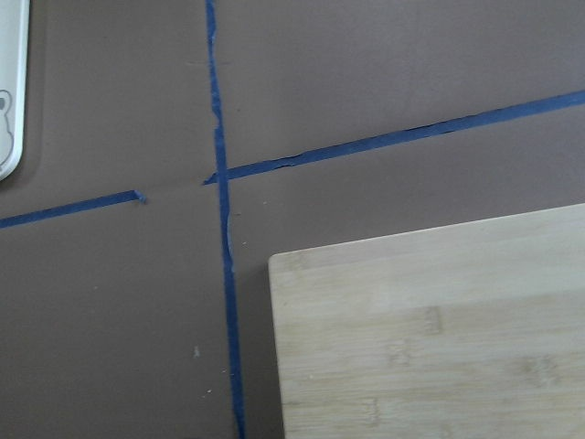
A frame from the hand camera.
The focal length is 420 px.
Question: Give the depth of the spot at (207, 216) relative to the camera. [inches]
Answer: approx. 14.7 inches

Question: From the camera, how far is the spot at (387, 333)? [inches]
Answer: approx. 12.0 inches

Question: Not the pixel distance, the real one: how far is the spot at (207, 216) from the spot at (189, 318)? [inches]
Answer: approx. 3.5 inches

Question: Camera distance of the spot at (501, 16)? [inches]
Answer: approx. 13.1 inches

